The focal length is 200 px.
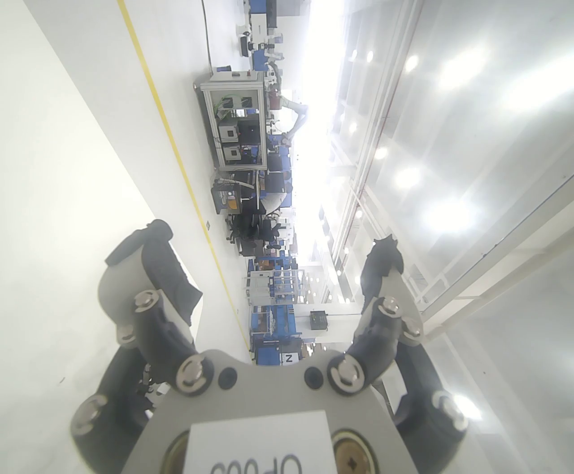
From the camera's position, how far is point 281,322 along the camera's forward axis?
6831mm

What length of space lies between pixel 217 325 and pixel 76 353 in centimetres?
334.7

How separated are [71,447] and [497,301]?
621.1 cm

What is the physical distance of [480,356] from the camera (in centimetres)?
439.5

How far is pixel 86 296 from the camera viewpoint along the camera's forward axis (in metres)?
0.362

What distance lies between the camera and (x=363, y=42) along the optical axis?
17.204ft

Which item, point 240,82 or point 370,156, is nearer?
point 240,82

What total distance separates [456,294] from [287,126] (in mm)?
5051

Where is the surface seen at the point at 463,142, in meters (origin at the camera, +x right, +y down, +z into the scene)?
(3.510, -1.744, 3.740)

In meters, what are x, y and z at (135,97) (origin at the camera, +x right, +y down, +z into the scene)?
(-1.092, -1.070, 1.551)

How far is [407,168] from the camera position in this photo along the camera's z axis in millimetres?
5058

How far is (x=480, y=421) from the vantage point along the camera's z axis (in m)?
4.439

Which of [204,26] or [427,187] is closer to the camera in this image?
[204,26]

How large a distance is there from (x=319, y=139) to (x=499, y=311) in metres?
5.864

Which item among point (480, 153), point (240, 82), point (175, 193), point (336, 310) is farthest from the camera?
point (336, 310)

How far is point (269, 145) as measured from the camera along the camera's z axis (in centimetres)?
366.5

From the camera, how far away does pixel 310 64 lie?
5279mm

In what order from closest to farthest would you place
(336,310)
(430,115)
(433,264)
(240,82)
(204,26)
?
(240,82), (204,26), (430,115), (433,264), (336,310)

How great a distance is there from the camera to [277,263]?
22.786ft

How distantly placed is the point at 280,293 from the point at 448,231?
4793 mm

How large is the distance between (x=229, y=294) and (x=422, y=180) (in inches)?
201.99

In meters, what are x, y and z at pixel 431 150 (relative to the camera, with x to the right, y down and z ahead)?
(3.394, -1.856, 4.380)
